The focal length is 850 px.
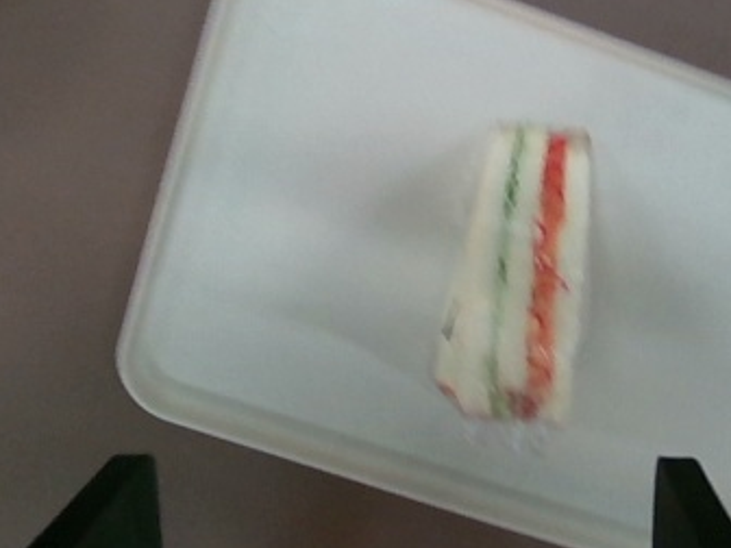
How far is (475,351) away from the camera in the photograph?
0.364 meters

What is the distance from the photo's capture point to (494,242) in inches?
15.06

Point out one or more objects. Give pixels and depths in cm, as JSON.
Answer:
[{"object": "sandwich", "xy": [521, 268], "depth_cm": 37.2}]

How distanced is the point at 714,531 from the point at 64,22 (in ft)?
1.290

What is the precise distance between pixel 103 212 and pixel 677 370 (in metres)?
0.310

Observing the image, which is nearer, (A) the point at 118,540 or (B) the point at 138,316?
(A) the point at 118,540

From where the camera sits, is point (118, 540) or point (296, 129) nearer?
point (118, 540)

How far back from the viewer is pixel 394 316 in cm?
44.7

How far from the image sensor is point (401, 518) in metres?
0.487

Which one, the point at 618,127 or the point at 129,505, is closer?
the point at 129,505

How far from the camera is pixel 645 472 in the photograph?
0.459m

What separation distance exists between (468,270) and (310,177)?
98 mm

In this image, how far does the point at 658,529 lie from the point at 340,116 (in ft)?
1.000

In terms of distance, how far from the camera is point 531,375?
1.155ft

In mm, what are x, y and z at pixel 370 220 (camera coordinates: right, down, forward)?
(4, -28, 432)

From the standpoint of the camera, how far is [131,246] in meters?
0.454

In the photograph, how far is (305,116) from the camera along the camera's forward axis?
0.419 metres

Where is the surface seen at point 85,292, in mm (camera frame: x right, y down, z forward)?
(-144, 8, 466)
